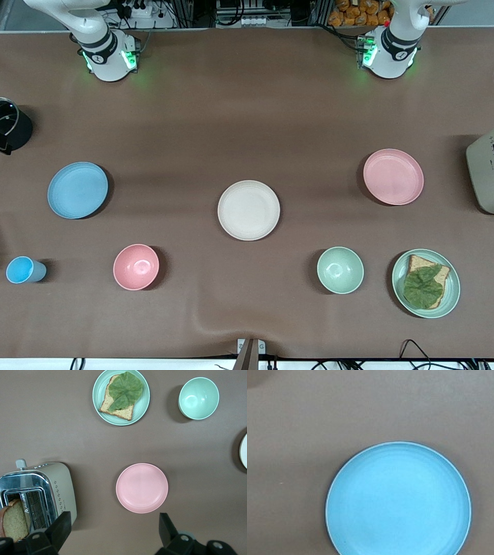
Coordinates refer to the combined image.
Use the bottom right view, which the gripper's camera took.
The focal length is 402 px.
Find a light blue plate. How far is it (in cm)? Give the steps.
Pixel: (399, 512)
Opposite edges: (325, 512), (471, 512)
Size in pixels = 471 - 325 = 146 px
Real size ≈ 20.5 cm
Distance from the camera = focal length · real size / size in pixels = 402 · 20.5 / 146 = 56.4 cm
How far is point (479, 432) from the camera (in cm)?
55.0
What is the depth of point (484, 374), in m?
0.53
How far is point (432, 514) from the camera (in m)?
0.57
